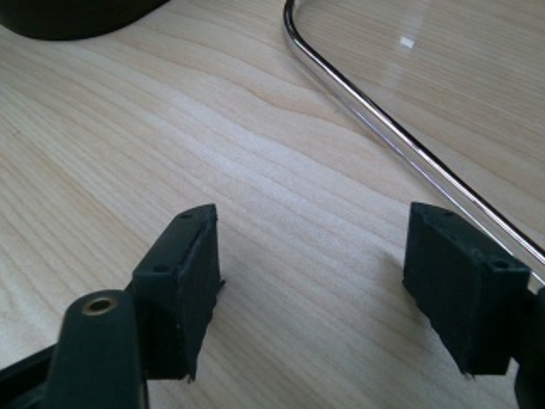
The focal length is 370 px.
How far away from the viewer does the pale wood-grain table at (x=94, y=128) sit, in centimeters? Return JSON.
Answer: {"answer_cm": 13.9}
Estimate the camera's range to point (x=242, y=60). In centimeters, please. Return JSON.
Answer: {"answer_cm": 15.7}
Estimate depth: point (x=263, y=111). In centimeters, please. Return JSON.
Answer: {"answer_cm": 14.1}
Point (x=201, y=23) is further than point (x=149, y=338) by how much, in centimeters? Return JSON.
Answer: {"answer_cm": 10.6}
